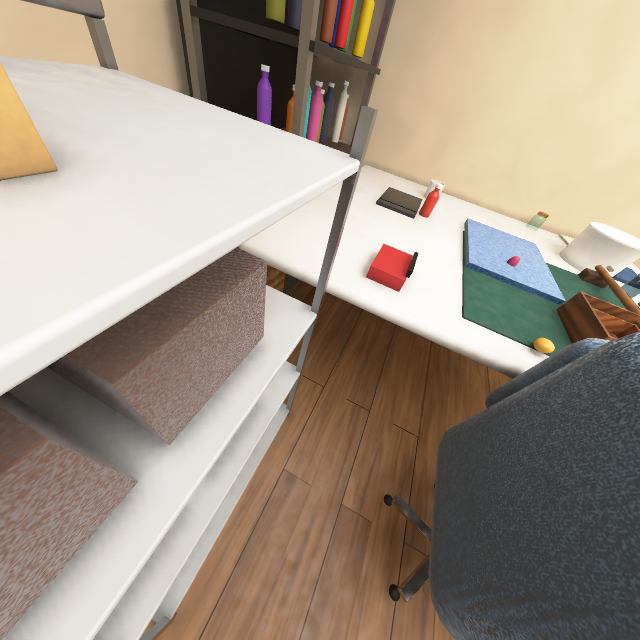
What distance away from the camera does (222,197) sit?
0.198 metres

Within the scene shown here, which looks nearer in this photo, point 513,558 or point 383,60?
point 513,558

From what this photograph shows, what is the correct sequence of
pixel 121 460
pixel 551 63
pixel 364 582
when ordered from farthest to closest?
pixel 551 63 → pixel 364 582 → pixel 121 460

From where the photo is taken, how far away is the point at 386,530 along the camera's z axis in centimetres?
96.4

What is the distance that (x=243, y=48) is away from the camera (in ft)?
3.705

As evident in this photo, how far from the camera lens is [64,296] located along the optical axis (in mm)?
105

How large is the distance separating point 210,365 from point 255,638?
978 millimetres

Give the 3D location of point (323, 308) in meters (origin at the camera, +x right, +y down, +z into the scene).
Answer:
(0.026, -0.086, 1.757)

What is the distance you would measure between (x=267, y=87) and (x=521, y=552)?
1526 mm

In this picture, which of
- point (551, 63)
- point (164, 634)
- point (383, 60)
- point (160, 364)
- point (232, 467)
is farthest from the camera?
point (383, 60)

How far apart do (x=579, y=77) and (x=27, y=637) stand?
241.2 cm

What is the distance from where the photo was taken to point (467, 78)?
52.46 inches

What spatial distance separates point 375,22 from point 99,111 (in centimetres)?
188.6

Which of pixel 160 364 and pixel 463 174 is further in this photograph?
pixel 463 174

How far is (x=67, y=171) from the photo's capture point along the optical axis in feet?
0.577

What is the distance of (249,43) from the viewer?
3.759ft

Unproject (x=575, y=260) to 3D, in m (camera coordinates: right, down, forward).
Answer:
(1.337, -0.311, 1.236)

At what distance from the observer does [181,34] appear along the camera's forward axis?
0.932m

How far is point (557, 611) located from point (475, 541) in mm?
159

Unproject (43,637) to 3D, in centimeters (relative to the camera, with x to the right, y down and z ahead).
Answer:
(-28.7, 32.9, 24.5)

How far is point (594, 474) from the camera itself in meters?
0.323

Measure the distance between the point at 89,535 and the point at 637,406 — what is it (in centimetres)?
70.6

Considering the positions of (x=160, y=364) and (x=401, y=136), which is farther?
(x=401, y=136)
